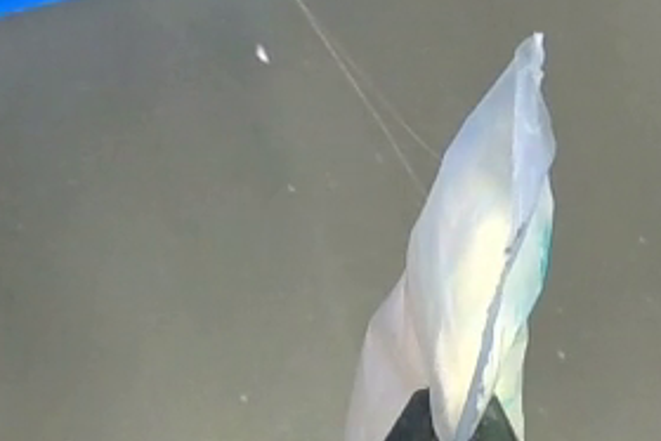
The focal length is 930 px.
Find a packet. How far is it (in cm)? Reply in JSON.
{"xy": [478, 248], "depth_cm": 13.1}
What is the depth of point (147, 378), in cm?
33.2
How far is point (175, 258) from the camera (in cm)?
33.6
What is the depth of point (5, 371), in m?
0.315
